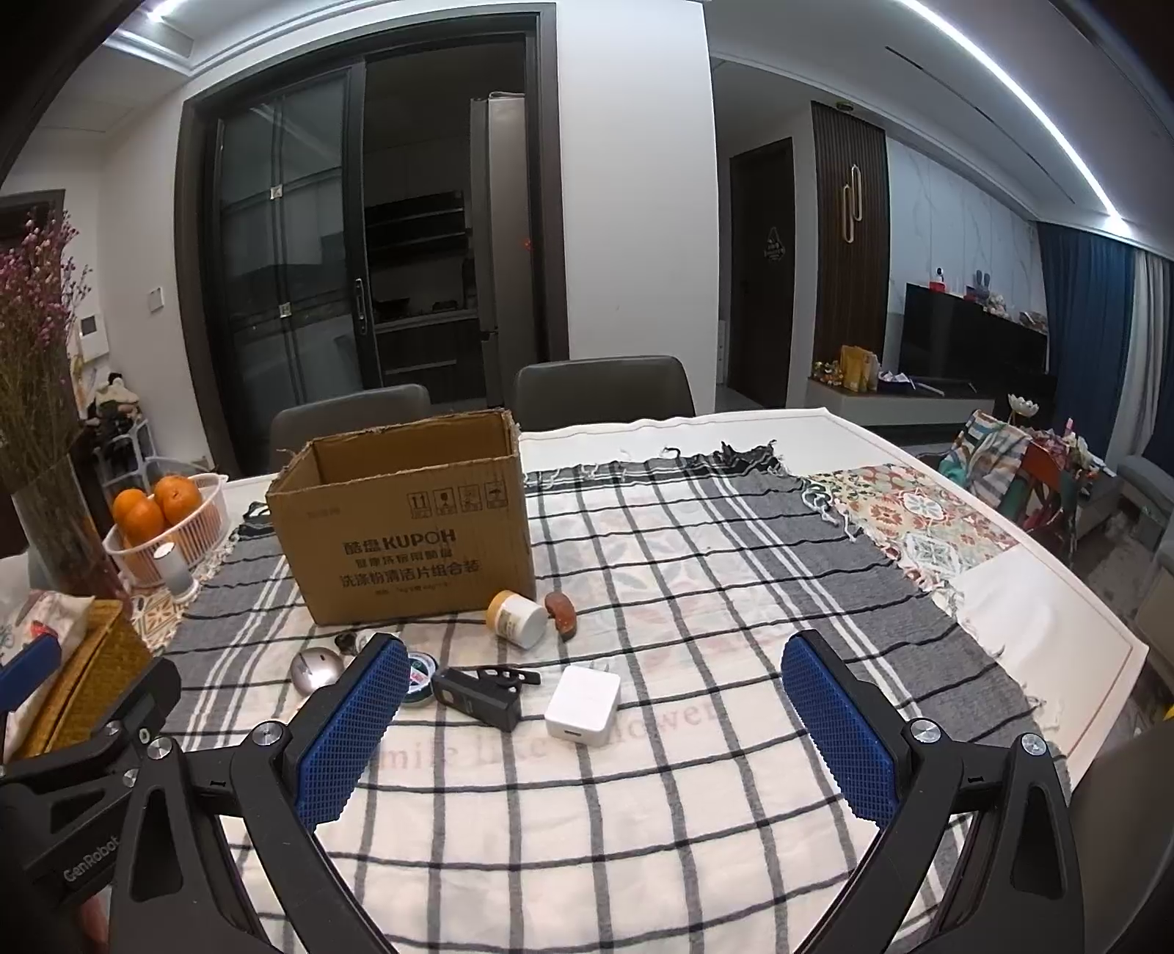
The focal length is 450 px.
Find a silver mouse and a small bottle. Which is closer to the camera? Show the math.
Silver mouse: pixel (315, 667), depth ≈ 30.9 cm
Small bottle: pixel (515, 617), depth ≈ 35.8 cm
Comparison: 30.9 < 35.8
Closer to the camera: silver mouse
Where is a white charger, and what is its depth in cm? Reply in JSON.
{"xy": [580, 710], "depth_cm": 29.2}
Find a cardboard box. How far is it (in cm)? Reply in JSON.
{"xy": [405, 518], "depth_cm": 34.6}
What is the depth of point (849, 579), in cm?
42.5
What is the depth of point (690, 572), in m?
0.457
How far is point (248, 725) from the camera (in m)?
0.272
